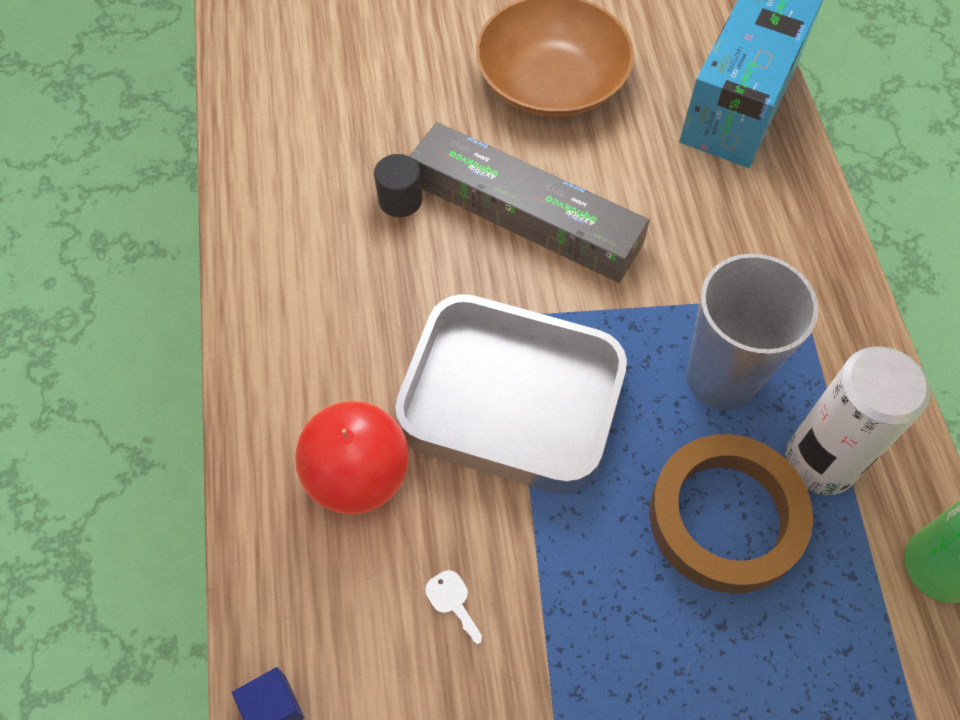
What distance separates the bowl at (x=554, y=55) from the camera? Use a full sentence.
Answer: From the viewpoint of this photo, the bowl at (x=554, y=55) is 888 mm away.
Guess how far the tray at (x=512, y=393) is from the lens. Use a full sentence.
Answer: The depth of the tray at (x=512, y=393) is 728 mm.
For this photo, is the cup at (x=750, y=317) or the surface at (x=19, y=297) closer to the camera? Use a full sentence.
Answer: Of the two, the cup at (x=750, y=317) and the surface at (x=19, y=297), the one nearest the camera is the cup at (x=750, y=317).
